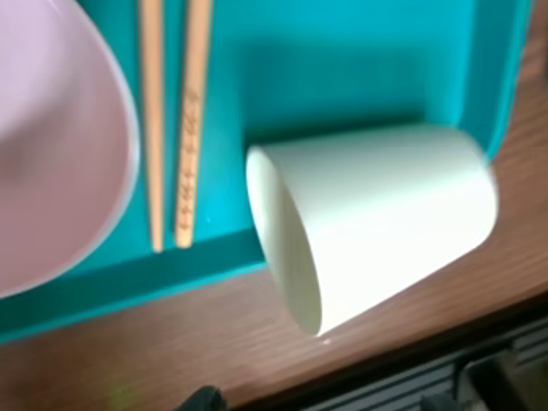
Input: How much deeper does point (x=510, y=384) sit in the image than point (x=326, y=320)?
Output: 152 mm
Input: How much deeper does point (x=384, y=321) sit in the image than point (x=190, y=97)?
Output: 126 mm
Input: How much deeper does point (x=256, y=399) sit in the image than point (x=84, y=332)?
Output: 73 mm
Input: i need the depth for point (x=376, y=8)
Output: 192 mm
